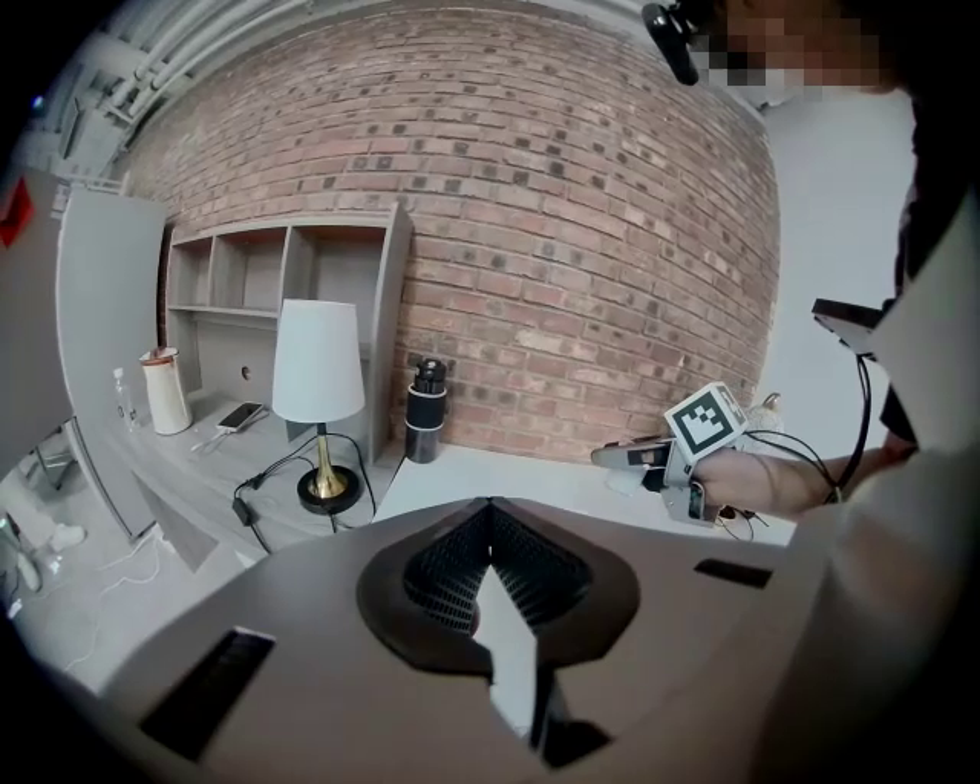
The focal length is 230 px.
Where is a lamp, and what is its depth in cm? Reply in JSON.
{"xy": [317, 385], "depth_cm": 29.3}
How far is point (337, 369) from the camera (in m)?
0.32
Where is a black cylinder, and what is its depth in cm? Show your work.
Position in the image: (426, 392)
Edges: (406, 410), (444, 411)
Size in pixels = sqrt((444 - 406)^2 + (411 - 410)^2) = 38 px
True size: about 8.8 cm
Distance = focal length * true size / size in pixels = 230 * 8.8 / 38 = 53.3 cm
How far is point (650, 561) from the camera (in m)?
0.05
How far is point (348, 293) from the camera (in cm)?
52.8
